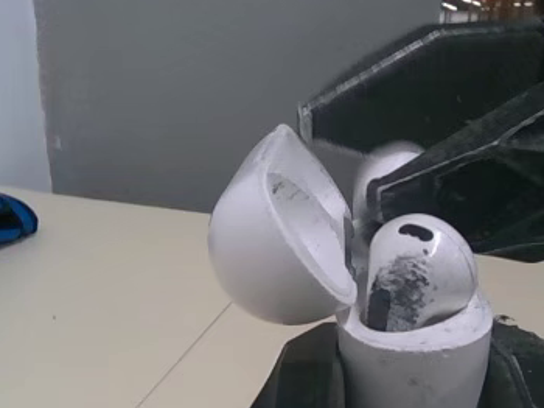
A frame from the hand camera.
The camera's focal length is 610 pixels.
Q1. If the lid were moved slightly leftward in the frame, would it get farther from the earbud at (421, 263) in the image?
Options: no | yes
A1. yes

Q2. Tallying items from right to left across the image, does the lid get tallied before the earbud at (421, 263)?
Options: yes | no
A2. no

